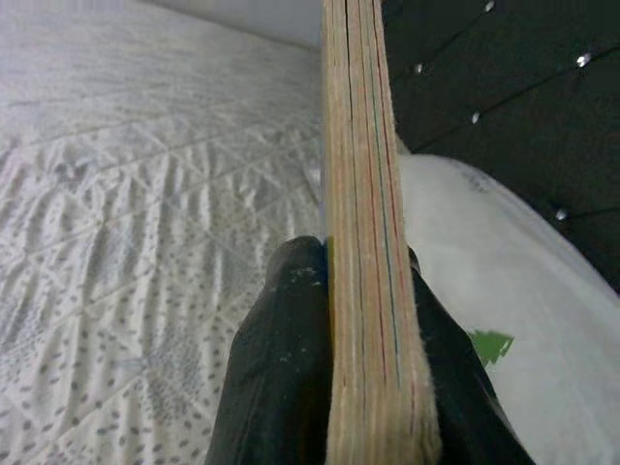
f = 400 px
> Range to the spot at pixel <488, 156>?
Relative to the camera, the spot at pixel <488, 156> sits at a depth of 752 mm.
> what depth is the spot at pixel <140, 372> at
The camera is separated from the spot at pixel <140, 372> by 400 mm.
> What's the depth of the spot at pixel <442, 244> in this frame?
The camera is separated from the spot at pixel <442, 244> by 496 mm.
> Which of the spot at pixel <571, 165> or the spot at pixel <503, 249> is the shorter distance from the camera?
Depth-wise, of the spot at pixel <571, 165> and the spot at pixel <503, 249>, the nearer is the spot at pixel <503, 249>.
> Of the spot at pixel <537, 95> and the spot at pixel <85, 356>, which lies nearer to the camera?
Between the spot at pixel <537, 95> and the spot at pixel <85, 356>, the one that comes first in depth is the spot at pixel <85, 356>.
